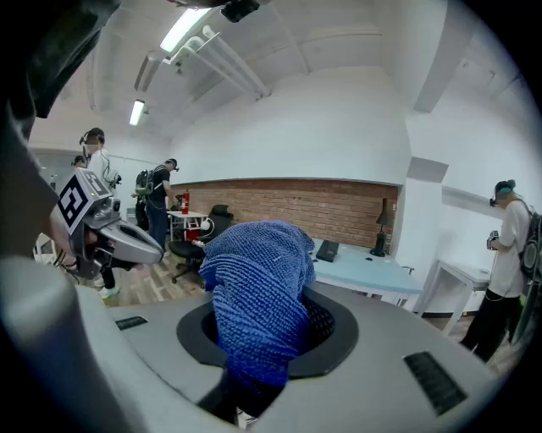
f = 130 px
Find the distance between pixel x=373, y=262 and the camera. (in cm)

73.8

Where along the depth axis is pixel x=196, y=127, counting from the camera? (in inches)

84.0

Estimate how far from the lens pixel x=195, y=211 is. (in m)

2.509

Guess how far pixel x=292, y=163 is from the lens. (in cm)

134.2

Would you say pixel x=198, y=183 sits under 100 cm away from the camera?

No.

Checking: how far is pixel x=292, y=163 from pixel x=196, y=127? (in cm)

234.5

